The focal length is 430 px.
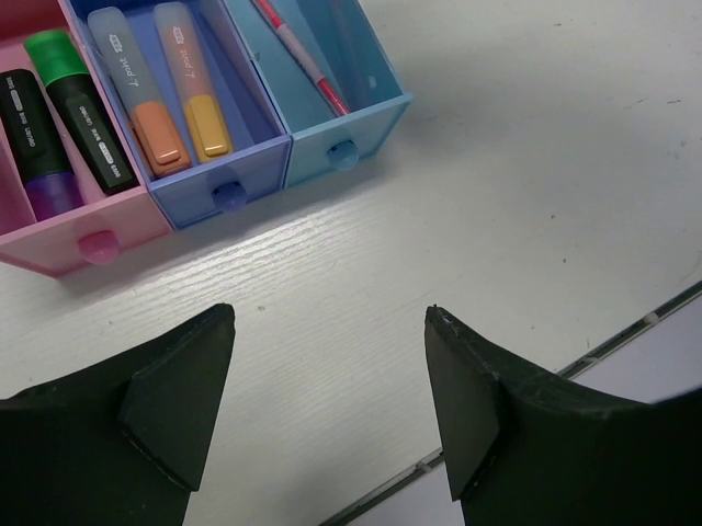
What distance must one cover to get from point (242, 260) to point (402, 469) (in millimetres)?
167

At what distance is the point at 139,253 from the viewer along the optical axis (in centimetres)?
26.4

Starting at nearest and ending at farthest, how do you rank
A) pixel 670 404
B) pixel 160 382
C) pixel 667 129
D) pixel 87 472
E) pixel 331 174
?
pixel 670 404, pixel 87 472, pixel 160 382, pixel 331 174, pixel 667 129

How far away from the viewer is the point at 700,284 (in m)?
0.35

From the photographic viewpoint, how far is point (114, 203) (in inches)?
7.70

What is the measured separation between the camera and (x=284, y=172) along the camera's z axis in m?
0.26

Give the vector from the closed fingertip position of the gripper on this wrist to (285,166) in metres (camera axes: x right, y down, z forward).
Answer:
(-0.028, -0.075, 0.100)

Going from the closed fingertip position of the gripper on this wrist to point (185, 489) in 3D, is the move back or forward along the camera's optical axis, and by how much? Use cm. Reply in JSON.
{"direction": "back", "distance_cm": 4.2}

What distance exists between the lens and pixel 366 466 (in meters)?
0.27

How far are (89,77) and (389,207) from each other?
207 mm

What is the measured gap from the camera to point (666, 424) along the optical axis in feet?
0.14

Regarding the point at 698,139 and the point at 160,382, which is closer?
the point at 160,382

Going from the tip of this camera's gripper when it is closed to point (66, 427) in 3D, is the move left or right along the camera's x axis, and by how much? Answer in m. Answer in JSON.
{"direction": "left", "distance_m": 0.035}

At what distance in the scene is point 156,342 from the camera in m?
0.11

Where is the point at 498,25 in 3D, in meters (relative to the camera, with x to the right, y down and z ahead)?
(0.129, -0.200, 0.353)

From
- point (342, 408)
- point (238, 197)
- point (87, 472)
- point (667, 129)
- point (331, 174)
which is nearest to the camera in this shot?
point (87, 472)

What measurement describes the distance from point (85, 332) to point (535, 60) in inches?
15.32

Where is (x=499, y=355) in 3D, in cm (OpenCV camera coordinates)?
(3.6, 2.0, 9.8)

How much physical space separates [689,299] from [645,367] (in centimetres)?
7.5

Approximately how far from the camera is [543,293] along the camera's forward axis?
0.32 metres

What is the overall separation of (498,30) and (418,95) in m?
0.10

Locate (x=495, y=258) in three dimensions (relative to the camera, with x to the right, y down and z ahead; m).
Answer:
(0.111, -0.007, 0.312)

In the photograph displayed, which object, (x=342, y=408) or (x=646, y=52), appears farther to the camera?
(x=646, y=52)

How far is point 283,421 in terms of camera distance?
26.3 centimetres

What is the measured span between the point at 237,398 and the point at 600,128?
1.155 feet

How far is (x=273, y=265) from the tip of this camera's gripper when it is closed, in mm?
136
